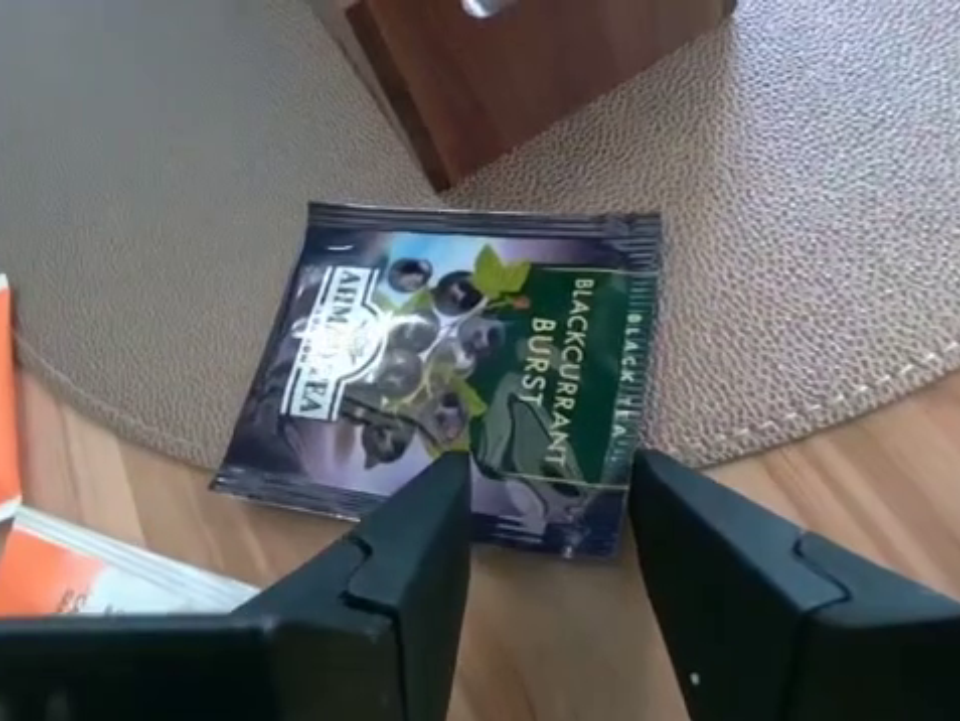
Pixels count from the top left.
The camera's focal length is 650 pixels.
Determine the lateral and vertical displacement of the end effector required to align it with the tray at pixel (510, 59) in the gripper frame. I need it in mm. Move 9 millimetres left and 67 millimetres up.
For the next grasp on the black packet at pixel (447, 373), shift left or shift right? Left, no doubt.
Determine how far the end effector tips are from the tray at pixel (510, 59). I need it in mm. That's about 76 millimetres.
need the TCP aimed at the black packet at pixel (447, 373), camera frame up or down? Direction: up.
